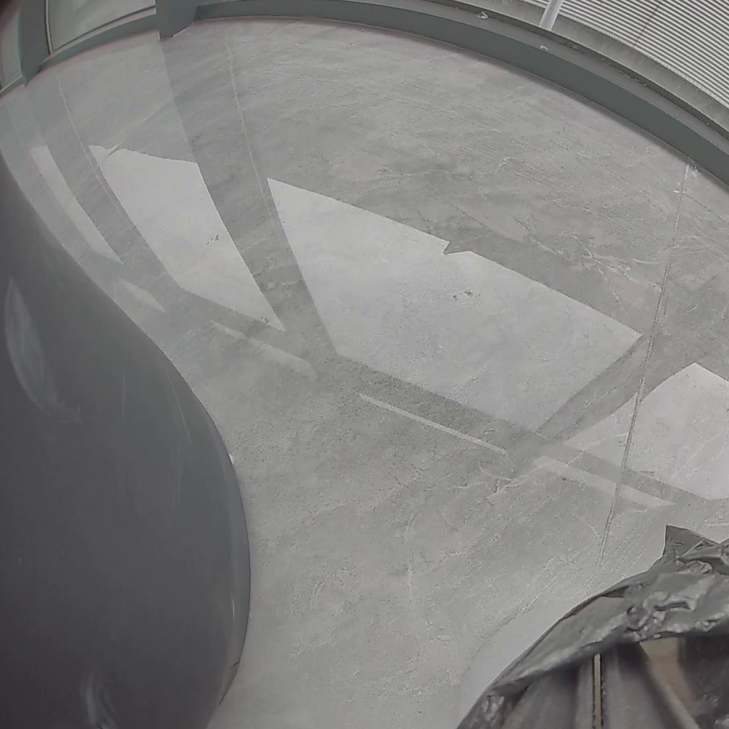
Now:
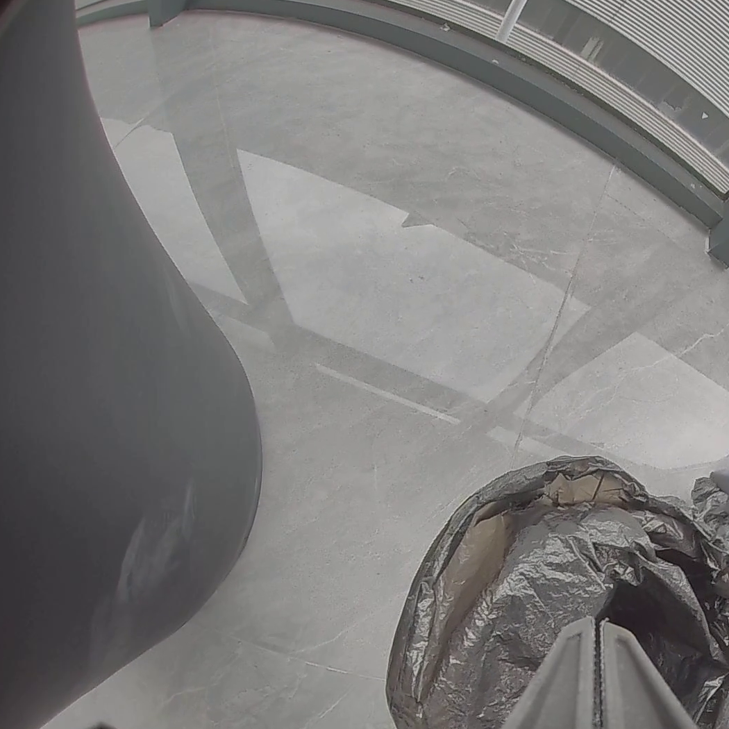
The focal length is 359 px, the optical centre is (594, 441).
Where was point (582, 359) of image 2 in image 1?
[683, 400]
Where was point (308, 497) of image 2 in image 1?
[316, 610]
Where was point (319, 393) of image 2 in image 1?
[327, 459]
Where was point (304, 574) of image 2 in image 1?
[318, 711]
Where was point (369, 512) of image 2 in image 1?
[404, 631]
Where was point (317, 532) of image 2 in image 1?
[332, 657]
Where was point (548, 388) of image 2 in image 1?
[645, 441]
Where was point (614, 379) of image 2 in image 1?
[722, 424]
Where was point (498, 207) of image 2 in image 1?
[564, 206]
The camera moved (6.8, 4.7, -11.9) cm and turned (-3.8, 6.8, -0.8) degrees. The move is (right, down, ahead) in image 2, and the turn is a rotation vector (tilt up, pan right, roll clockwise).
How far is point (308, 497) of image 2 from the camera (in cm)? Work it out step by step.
In image 1: (316, 610)
Lens distortion: too large to triangulate
Depth by eye ≈ 30.1 cm
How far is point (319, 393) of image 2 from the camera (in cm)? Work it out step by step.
In image 1: (327, 459)
Lens distortion: too large to triangulate
Depth by eye ≈ 32.1 cm
